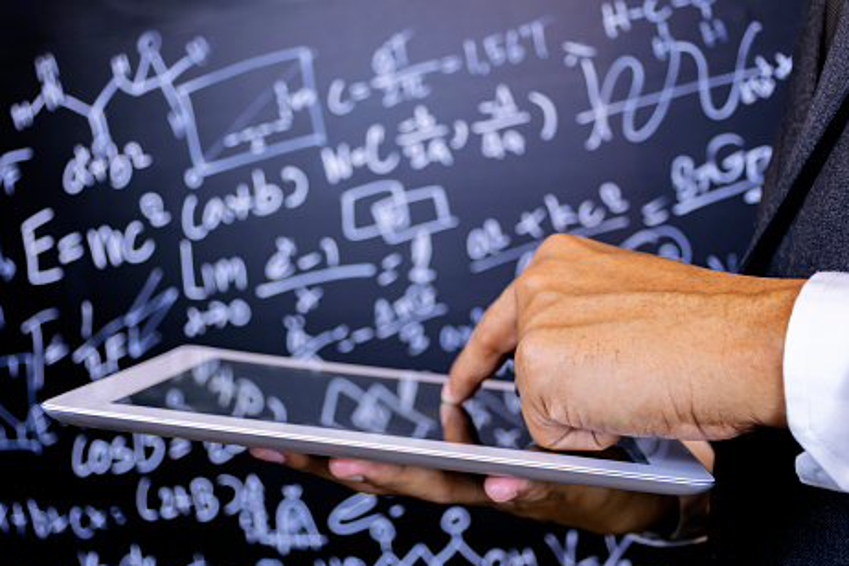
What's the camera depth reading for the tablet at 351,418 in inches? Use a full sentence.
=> The tablet at 351,418 has a depth from the camera of 13.4 in.
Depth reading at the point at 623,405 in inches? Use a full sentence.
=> From where the picture was taken, the point at 623,405 is about 9.9 in away.
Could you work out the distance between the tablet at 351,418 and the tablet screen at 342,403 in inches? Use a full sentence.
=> A straight line from the tablet at 351,418 to the tablet screen at 342,403 would be 0.7 in long.
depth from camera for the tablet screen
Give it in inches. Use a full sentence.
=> The camera sees the tablet screen at a depth of 14.1 in.
